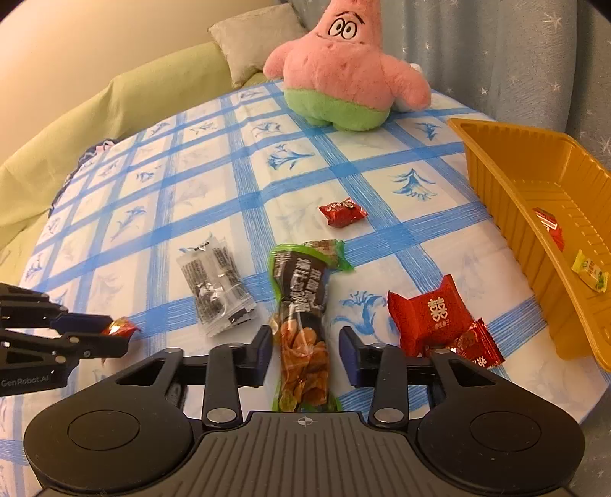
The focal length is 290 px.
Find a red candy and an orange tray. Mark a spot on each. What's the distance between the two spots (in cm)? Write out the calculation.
Red candy: at (344, 213), depth: about 24.2 cm
Orange tray: at (520, 168), depth: about 25.7 cm
Offset in the image plane: about 23.7 cm
Depth offset = 25.7 - 24.2 = 1.5 cm
Total distance = sqrt(offset in the image plane^2 + depth offset^2) = sqrt(23.7^2 + 1.5^2) = 23.7 cm
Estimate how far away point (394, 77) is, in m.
0.287
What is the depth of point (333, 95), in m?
0.310
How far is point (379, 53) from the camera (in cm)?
28.5
